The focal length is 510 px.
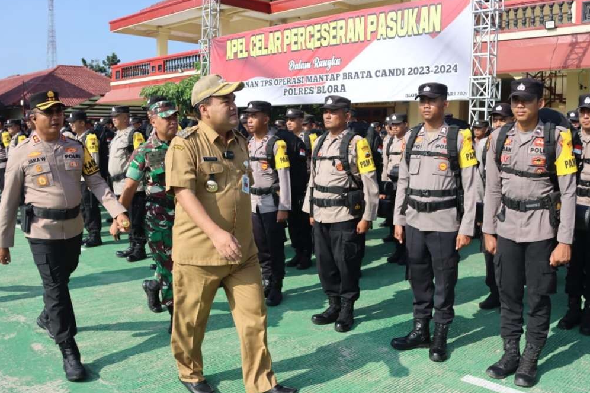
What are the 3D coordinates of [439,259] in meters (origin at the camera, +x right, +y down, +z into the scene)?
(1.08, 0.47, 3.81)

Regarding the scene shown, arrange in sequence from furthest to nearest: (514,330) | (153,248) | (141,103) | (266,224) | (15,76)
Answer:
(15,76), (141,103), (266,224), (153,248), (514,330)

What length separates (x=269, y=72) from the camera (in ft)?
43.5

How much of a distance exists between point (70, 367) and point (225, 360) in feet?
3.39

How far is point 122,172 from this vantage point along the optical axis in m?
6.90

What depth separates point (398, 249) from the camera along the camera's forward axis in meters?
6.61

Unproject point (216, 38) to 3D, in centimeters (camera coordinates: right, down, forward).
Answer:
(-226, -456, 1479)

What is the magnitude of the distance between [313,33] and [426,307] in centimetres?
968

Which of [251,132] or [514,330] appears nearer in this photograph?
[514,330]

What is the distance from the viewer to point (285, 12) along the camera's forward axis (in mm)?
20089

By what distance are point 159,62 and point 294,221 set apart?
17.1m

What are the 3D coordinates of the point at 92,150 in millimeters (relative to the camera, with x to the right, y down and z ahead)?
(-3071, -699, 7792)

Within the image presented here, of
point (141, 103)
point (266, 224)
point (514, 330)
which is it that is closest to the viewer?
point (514, 330)

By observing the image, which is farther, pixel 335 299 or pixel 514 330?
pixel 335 299

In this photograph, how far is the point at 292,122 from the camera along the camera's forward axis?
7204mm

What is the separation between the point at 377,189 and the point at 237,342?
5.50 ft

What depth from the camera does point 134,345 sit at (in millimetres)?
4047

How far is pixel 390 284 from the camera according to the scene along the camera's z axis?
18.6 ft

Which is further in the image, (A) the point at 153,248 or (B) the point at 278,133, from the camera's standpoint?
(B) the point at 278,133

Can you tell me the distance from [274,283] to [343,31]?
825 centimetres

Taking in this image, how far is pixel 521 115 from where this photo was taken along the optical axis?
343cm

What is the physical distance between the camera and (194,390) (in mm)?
3172

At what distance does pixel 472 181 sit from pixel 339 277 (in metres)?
1.50
